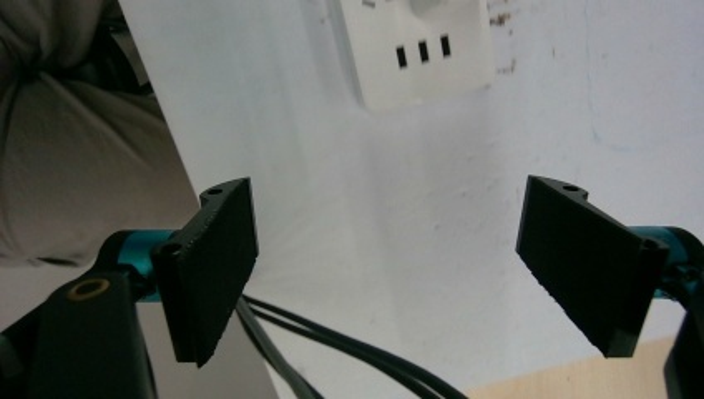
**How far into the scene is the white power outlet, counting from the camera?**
218 mm.

